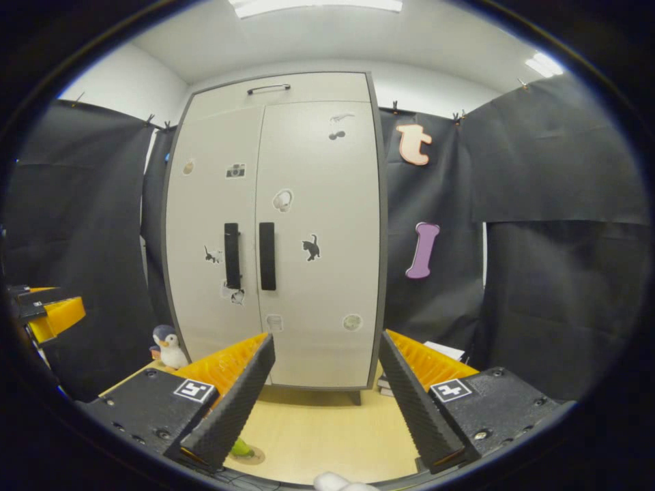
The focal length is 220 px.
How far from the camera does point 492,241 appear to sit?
799 mm

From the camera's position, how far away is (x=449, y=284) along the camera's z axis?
0.97 meters

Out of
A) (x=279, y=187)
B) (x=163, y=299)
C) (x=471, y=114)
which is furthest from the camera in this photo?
(x=163, y=299)

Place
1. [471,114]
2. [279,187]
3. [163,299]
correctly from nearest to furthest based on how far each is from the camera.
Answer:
[279,187] < [471,114] < [163,299]

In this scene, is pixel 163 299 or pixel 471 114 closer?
pixel 471 114

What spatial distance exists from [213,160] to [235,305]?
380mm

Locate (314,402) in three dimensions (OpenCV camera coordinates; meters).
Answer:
(-0.038, 0.551, 0.513)

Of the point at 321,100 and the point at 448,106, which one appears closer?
the point at 321,100

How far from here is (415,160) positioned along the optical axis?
93.7cm

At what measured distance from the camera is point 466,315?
956 mm

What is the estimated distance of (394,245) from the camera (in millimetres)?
964

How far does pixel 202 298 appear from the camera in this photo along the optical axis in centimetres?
44.1

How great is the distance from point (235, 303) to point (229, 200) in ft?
0.83

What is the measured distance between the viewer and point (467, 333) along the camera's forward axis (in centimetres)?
95.3

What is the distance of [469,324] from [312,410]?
0.96m

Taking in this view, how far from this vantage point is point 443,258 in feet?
3.16

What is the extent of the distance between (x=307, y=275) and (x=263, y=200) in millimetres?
191

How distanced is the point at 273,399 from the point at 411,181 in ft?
3.75

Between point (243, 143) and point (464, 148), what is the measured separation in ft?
3.65

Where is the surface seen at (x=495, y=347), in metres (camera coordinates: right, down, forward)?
(0.788, 0.530, 0.681)

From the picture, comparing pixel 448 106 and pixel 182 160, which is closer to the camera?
pixel 182 160

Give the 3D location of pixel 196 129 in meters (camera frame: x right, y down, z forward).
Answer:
(-0.338, -0.346, 0.415)

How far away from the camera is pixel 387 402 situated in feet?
1.65
